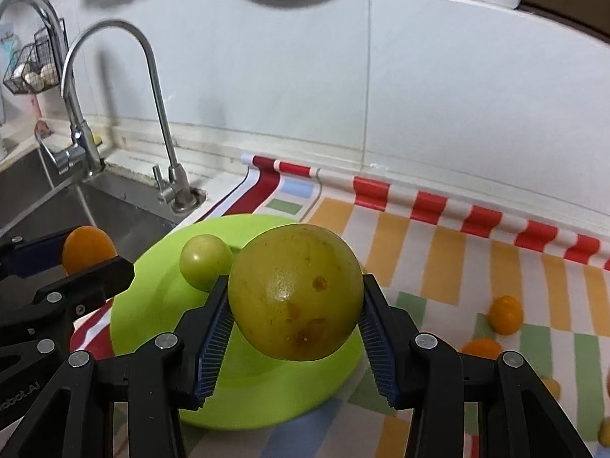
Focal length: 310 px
> I need to know which of the striped cloth and the plate is farther from the camera.
striped cloth
> I need to know which of the large yellow-green fruit @ (294, 293) and the small green round fruit @ (205, 261) is farther from the camera.
small green round fruit
> The large yellow-green fruit @ (294, 293): how wide? Give it in centimetres.
4.4
